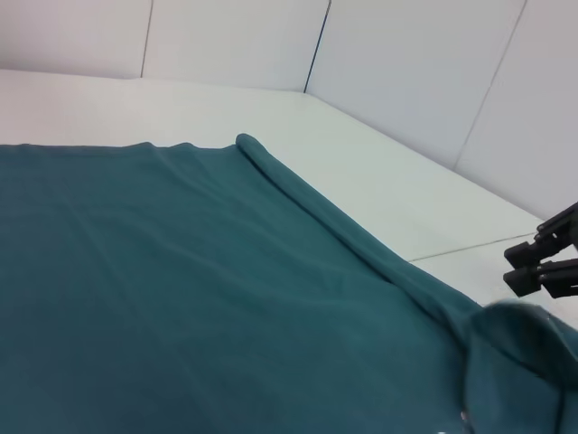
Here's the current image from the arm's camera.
In camera coordinates, the point at x=113, y=307 has a depth of 38 centimetres.
Measured in 3D, the distance from the point at x=560, y=20 to the point at x=220, y=273 is 66 centimetres.
The estimated depth of the point at x=180, y=179 from the camera is 60 centimetres.
The estimated depth of the point at x=220, y=273 from the camera is 46 centimetres.
